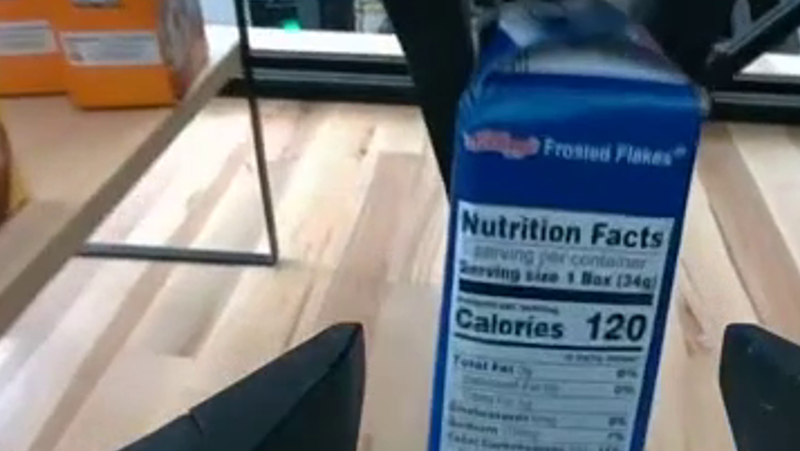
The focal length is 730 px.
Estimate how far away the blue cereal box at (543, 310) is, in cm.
12.7
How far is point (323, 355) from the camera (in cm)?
9.2
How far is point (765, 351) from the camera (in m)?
0.09
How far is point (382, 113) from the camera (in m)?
0.66
